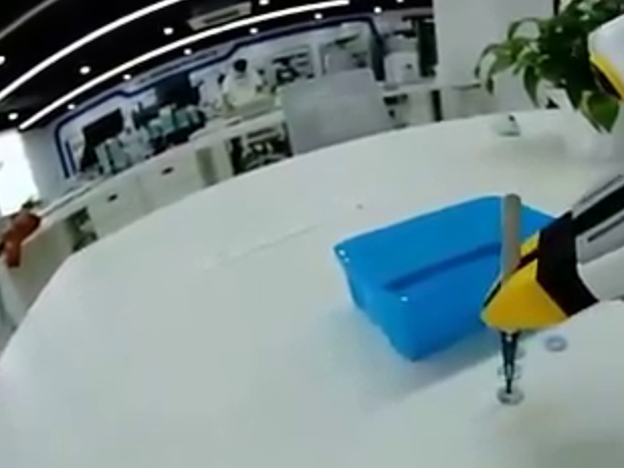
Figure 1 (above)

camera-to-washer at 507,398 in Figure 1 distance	21.8 cm
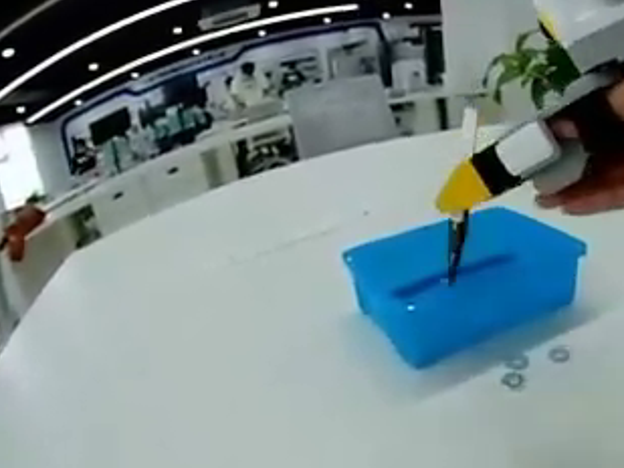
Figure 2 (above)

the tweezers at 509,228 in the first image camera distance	19.0 cm
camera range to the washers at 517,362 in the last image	25.4 cm
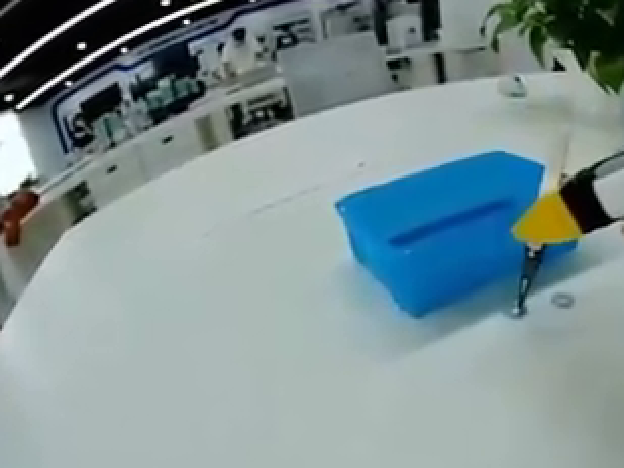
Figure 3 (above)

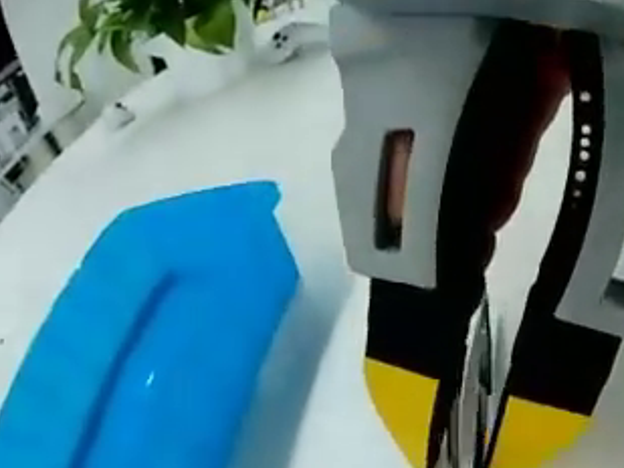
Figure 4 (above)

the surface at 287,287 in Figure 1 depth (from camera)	43.6 cm
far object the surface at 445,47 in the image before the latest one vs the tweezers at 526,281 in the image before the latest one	The surface at 445,47 in the image before the latest one
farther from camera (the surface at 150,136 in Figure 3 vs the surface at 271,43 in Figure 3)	The surface at 271,43 in Figure 3
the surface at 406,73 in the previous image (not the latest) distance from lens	396.9 cm
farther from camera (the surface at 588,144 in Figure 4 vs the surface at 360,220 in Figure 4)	The surface at 360,220 in Figure 4
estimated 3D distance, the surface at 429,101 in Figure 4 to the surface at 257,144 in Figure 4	30.9 cm
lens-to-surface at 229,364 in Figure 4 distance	15.9 cm
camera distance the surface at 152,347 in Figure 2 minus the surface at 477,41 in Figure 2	-246.4 cm
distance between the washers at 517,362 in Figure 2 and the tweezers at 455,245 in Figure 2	9.2 cm
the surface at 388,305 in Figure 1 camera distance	26.5 cm
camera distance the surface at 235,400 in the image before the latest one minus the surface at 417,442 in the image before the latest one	7.4 cm
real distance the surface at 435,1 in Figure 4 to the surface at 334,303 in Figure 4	14.8 cm
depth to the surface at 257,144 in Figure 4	37.1 cm
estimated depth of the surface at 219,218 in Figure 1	77.5 cm
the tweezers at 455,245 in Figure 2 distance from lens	27.1 cm
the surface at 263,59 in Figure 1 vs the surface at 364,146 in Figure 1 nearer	The surface at 364,146 in Figure 1
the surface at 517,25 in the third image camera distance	61.0 cm
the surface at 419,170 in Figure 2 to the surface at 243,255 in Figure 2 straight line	37.9 cm
